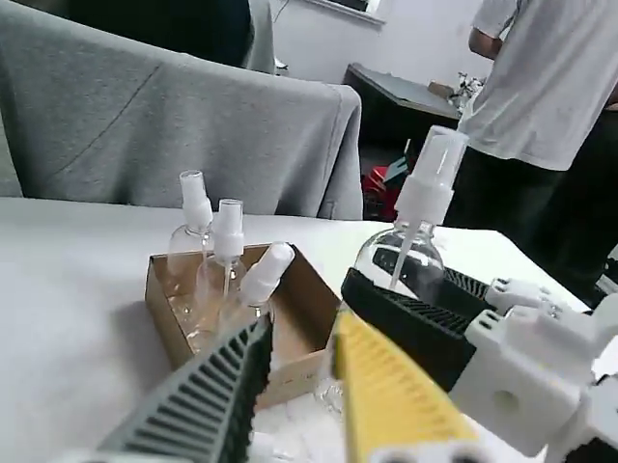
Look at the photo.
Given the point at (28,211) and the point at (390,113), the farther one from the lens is the point at (390,113).
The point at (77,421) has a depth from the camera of 0.307 m.
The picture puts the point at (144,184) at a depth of 0.525 m.
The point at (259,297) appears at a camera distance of 0.301 m.
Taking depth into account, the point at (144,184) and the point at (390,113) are 1.844 m apart.
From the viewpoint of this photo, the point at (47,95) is 0.436 m away.
